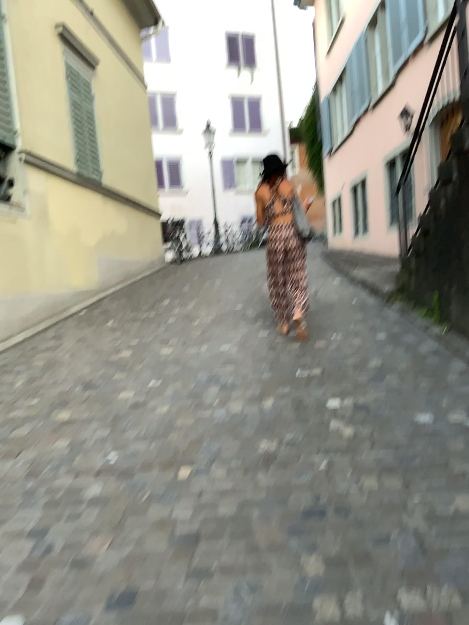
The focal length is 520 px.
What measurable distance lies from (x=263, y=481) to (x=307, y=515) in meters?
0.33

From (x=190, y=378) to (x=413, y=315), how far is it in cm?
222

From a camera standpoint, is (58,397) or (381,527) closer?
(381,527)

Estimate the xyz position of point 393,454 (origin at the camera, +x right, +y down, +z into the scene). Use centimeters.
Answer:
(80, 74, 261)

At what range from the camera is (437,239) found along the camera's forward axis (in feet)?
15.0

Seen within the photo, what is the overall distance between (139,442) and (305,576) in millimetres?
1322

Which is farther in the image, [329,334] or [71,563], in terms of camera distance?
[329,334]

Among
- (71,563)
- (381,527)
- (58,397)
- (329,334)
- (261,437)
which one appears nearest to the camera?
(71,563)

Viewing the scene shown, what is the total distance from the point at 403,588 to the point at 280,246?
11.1 ft

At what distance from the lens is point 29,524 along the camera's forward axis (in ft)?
7.13

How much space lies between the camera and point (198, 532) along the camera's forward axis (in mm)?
2066

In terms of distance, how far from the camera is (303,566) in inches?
73.0

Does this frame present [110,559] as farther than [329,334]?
No

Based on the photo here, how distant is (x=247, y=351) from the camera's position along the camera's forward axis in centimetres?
449

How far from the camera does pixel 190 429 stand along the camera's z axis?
9.84 ft

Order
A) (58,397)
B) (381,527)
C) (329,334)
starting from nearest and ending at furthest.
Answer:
1. (381,527)
2. (58,397)
3. (329,334)

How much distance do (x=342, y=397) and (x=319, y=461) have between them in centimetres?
84

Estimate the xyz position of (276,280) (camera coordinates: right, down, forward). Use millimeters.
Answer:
(393, -230, 4824)

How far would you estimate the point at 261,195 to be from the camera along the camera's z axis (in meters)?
4.75

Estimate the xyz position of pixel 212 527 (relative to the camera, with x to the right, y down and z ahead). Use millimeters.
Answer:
(-84, 888, 2094)

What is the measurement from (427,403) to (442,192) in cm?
212

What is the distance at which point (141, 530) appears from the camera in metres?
2.10

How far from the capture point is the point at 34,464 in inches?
105
